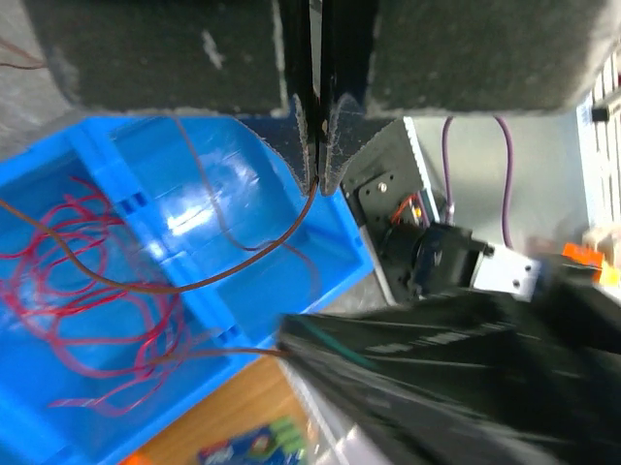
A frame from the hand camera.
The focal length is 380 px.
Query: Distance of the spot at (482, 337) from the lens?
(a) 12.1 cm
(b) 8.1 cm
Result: (a) 12.1 cm
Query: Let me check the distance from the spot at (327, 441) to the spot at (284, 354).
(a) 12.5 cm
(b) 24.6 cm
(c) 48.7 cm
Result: (c) 48.7 cm
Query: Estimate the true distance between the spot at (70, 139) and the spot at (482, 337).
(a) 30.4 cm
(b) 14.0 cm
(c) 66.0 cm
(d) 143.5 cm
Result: (a) 30.4 cm
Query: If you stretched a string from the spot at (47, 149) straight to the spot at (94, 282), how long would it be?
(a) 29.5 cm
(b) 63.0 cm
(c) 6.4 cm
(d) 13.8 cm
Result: (d) 13.8 cm
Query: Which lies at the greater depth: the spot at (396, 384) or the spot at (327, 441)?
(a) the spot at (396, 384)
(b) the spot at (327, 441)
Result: (b) the spot at (327, 441)
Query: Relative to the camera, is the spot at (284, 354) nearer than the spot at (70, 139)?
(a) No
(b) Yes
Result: (b) Yes
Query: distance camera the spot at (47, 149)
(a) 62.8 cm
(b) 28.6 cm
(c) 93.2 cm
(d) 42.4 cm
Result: (b) 28.6 cm
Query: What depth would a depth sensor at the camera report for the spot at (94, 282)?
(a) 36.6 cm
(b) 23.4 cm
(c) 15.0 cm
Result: (a) 36.6 cm
